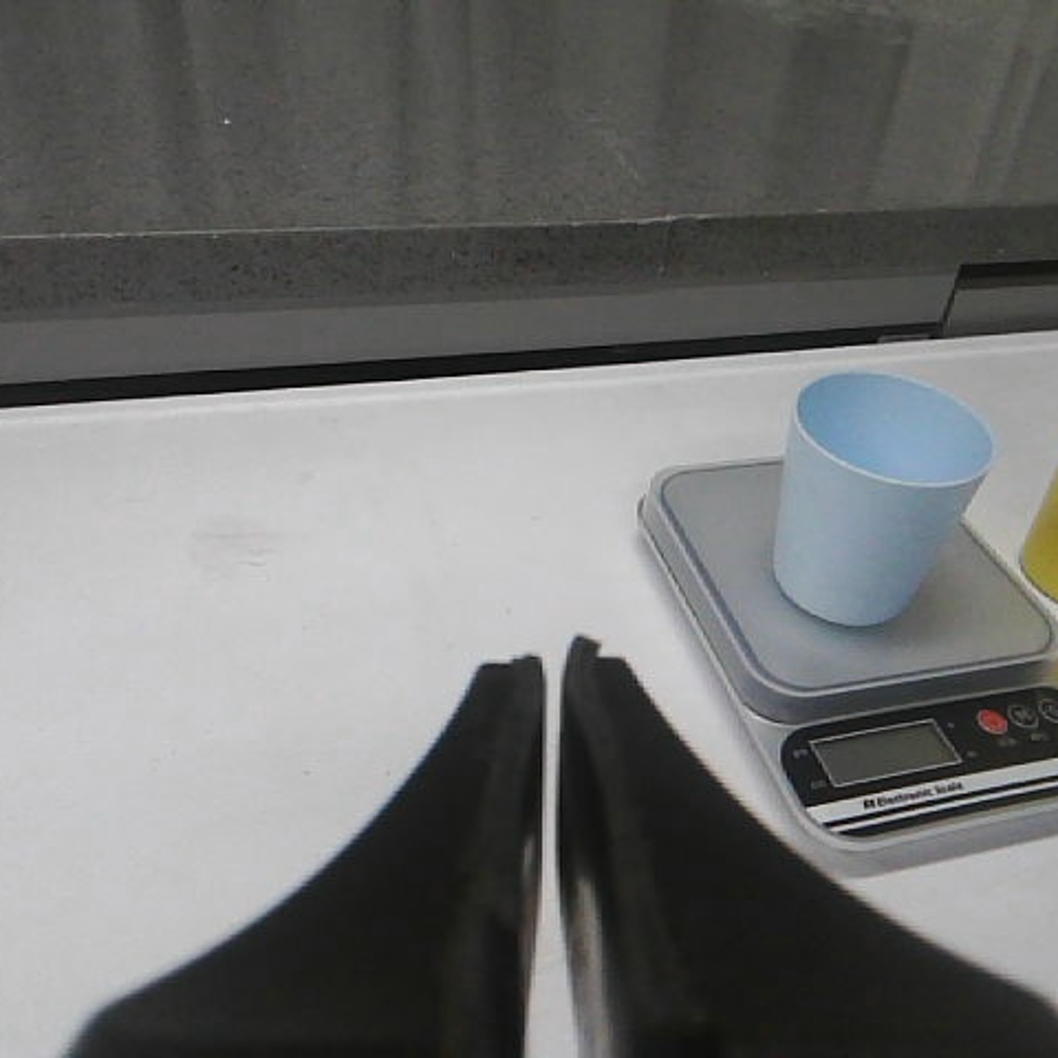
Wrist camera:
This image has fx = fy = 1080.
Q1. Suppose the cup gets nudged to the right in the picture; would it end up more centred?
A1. No

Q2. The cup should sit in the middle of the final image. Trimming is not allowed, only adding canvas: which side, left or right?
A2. Right

